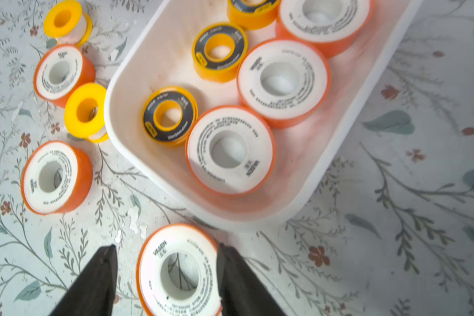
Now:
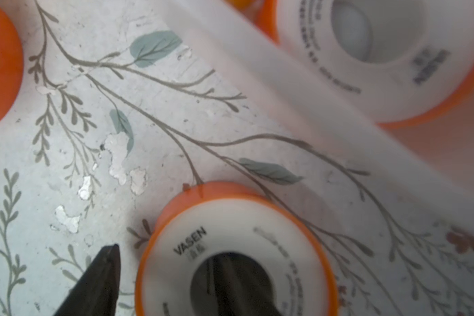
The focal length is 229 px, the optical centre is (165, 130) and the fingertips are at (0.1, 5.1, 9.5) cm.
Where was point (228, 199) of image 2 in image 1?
[176, 227]
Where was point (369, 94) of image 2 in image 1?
[228, 181]
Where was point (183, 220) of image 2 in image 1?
[156, 237]
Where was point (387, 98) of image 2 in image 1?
[236, 182]
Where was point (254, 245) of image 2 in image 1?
[187, 248]
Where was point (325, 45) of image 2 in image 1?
[208, 162]
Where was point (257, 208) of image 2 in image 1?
[189, 230]
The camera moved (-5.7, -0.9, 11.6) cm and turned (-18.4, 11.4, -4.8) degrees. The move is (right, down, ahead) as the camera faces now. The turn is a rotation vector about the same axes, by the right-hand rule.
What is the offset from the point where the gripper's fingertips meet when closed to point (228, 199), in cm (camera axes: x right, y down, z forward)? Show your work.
Same point in image 1: (176, 227)
Lens distortion: small
With the camera's turn undone = (176, 227) rotated by (18.4, -11.4, 4.8) degrees = (126, 147)
Disparity in x = 126 − 228 = -102 px
Pixels from centre = 126 − 165 = -39 px
Depth = (focal length × move right − pixels from centre × move ahead) ÷ disparity = (229 × (-5.7) − (-39) × 11.6) ÷ (-102) = (-1305.3 − (-452.4)) ÷ (-102) = -852.9 ÷ (-102) = 8.4 cm
Right of the camera = (x − centre x) × depth ÷ focal length = (228 − 165) × 8.4 ÷ 229 = 2.3 cm
Down from the camera = (y − centre y) × depth ÷ focal length = (199 − 130) × 8.4 ÷ 229 = 2.5 cm
From the fingertips = (right, down, depth) − fingertips = (2.3, 2.5, 8.4) − (0.1, 5.1, 9.5) = (2.2, -2.6, -1.1) cm
Between the fingers? no
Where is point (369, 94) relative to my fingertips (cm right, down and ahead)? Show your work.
Same point in image 1: (228, 181)
Lens distortion: small
With the camera's turn undone = (228, 181) rotated by (18.4, -11.4, 4.8) degrees = (179, 109)
Disparity in x = 179 − 369 = -190 px
Pixels from centre = 179 − 165 = 14 px
Depth = (focal length × move right − pixels from centre × move ahead) ÷ disparity = (229 × (-5.7) − 14 × 11.6) ÷ (-190) = (-1305.3 − 162.4) ÷ (-190) = -1467.7 ÷ (-190) = 7.7 cm
Right of the camera = (x − centre x) × depth ÷ focal length = (369 − 165) × 7.7 ÷ 229 = 6.9 cm
Down from the camera = (y − centre y) × depth ÷ focal length = (94 − 130) × 7.7 ÷ 229 = -1.2 cm
From the fingertips = (right, down, depth) − fingertips = (6.9, -1.2, 7.7) − (0.1, 5.1, 9.5) = (6.8, -6.3, -1.8) cm
Between the fingers? no
